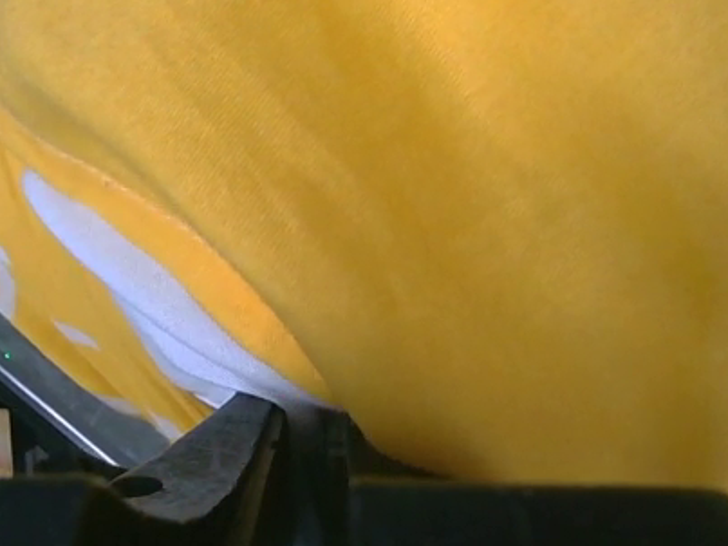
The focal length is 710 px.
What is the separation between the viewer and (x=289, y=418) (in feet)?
0.334

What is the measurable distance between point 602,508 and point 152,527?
0.086ft

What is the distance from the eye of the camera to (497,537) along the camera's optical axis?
32mm

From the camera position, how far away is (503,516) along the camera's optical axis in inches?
1.30

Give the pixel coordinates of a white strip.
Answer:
[141, 293]

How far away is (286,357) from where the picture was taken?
0.343ft

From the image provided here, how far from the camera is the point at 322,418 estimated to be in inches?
3.95

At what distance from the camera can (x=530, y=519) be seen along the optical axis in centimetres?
3.3

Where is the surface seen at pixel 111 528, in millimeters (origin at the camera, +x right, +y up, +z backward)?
(-13, -13, -36)

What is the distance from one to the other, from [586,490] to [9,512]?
0.027m

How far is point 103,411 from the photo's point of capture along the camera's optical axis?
1.454 feet

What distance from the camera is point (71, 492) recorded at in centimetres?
3.3

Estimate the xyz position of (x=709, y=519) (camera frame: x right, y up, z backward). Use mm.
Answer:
(16, -11, -33)
